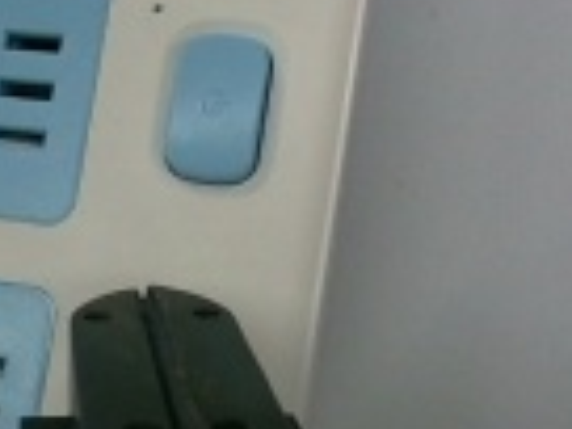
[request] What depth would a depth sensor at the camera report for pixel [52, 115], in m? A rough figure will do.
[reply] about 0.12 m
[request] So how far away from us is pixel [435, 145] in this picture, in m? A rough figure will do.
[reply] about 0.14 m
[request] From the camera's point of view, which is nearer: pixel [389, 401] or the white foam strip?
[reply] This photo doesn't show any white foam strip.
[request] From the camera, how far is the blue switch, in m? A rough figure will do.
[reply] about 0.11 m
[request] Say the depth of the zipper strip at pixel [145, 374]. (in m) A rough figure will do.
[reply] The camera can't see the zipper strip from here.
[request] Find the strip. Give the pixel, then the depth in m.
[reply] [107, 115], 0.11 m
